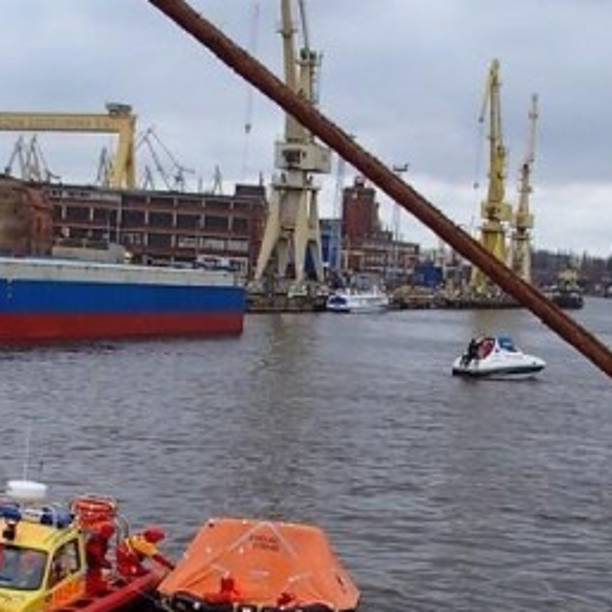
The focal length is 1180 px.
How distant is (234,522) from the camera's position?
1874cm

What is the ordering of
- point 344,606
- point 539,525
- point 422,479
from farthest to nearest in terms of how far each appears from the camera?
point 422,479, point 539,525, point 344,606

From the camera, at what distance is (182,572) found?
58.2 feet

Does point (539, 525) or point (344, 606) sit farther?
point (539, 525)

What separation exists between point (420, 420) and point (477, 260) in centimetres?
4250

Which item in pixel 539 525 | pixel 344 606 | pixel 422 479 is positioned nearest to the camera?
pixel 344 606

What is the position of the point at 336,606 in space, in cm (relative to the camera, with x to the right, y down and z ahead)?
(46, 444, 1716)

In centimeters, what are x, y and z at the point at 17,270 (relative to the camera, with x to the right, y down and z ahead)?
(-1501, -177, 6252)

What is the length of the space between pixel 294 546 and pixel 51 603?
3884mm

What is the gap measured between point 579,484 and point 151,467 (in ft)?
40.8

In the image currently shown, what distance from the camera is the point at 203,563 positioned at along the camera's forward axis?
1779 centimetres

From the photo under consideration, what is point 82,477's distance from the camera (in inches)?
1144

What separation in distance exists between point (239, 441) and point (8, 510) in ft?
66.7

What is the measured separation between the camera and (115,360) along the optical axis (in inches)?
2263

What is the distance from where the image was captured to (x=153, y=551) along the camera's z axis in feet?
62.0

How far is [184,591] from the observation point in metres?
17.2

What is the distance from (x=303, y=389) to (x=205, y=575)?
36127 mm

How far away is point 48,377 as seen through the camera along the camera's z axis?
48.5m

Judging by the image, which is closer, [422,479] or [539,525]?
[539,525]

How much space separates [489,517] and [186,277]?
51.0 m

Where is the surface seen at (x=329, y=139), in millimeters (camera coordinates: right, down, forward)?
(76, -520, 3864)

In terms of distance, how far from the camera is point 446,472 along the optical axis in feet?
112
